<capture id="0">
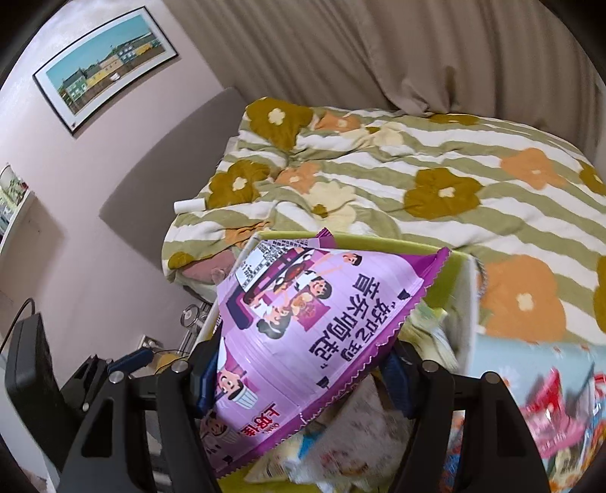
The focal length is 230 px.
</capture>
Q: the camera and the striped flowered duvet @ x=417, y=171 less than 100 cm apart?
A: yes
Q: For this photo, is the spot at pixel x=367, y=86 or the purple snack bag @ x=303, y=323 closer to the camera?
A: the purple snack bag @ x=303, y=323
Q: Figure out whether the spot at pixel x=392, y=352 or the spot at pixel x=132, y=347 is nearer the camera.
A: the spot at pixel x=392, y=352
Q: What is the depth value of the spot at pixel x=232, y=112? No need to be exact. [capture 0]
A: 115 cm
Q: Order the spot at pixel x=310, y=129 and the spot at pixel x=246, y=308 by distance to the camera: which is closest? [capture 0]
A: the spot at pixel x=246, y=308
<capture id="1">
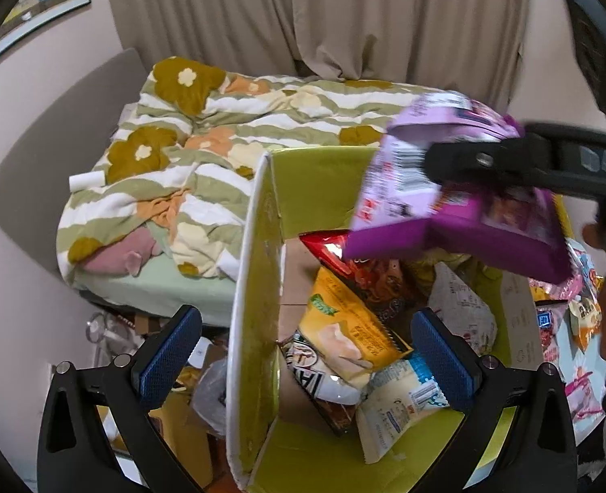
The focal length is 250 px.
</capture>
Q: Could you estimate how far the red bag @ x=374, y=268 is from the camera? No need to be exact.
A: 23 cm
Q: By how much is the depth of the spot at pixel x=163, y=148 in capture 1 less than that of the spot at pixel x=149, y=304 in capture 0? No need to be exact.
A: 35 cm
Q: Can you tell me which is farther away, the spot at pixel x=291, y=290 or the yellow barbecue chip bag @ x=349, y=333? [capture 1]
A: the spot at pixel x=291, y=290
